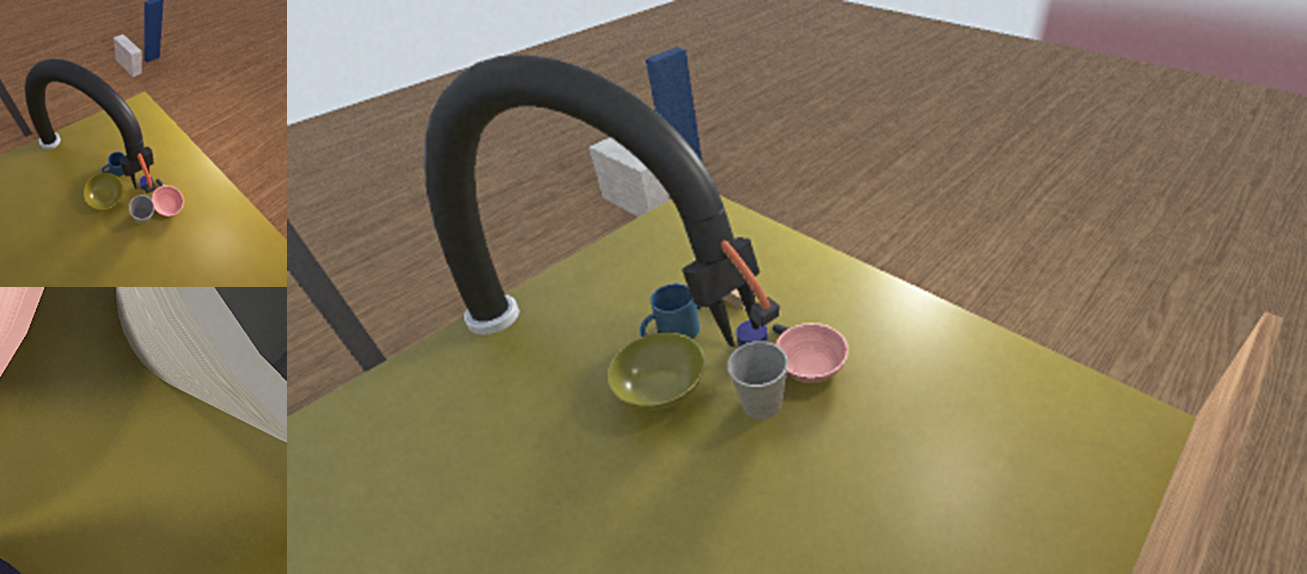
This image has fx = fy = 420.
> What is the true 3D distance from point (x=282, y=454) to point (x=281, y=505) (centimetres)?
1.7cm
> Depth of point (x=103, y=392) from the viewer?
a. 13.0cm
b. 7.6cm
a
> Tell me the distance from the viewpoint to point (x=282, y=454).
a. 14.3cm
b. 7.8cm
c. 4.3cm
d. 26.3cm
a
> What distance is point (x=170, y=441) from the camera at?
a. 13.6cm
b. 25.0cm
a
